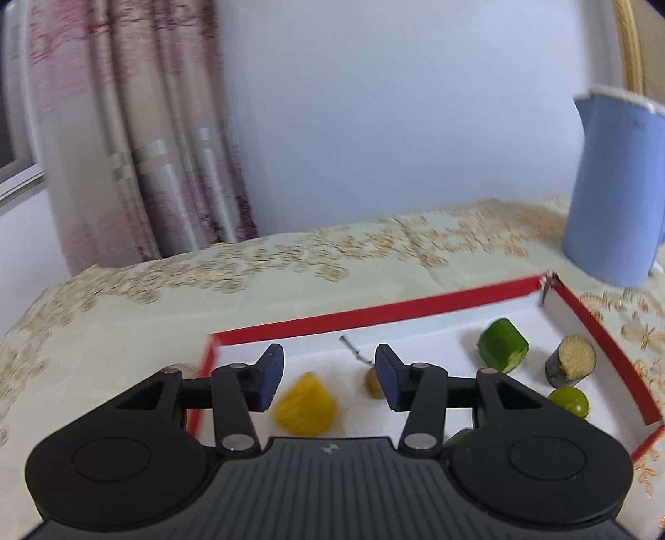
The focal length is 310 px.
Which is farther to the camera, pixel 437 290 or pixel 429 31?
pixel 429 31

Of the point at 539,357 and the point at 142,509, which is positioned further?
the point at 539,357

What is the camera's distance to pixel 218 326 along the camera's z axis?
0.978ft

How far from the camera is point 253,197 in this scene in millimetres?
1146

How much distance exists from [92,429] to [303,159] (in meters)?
1.06

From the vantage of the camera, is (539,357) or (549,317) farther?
(549,317)

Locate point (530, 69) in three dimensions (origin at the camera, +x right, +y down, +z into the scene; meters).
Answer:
(0.588, -0.609, 0.618)

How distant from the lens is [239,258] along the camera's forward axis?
1.338ft

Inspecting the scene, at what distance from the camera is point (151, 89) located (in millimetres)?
546

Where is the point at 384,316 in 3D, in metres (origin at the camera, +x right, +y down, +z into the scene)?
(0.044, 0.033, 0.248)

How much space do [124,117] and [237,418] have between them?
776 mm

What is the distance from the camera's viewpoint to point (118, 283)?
0.40 m

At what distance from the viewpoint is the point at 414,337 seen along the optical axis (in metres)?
0.25

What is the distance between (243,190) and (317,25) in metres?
0.66

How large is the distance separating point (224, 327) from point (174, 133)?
24.92 inches

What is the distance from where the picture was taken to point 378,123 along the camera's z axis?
878 millimetres

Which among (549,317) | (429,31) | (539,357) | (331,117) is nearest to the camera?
(539,357)

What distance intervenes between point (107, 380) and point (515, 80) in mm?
1110

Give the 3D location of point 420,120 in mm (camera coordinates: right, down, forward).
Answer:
(274, -473, 833)

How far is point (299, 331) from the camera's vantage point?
9.77 inches

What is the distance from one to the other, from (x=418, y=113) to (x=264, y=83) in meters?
0.52

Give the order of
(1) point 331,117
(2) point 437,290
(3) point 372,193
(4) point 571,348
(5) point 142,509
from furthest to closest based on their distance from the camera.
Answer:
(3) point 372,193 → (1) point 331,117 → (2) point 437,290 → (4) point 571,348 → (5) point 142,509

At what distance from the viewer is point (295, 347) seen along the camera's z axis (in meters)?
0.25
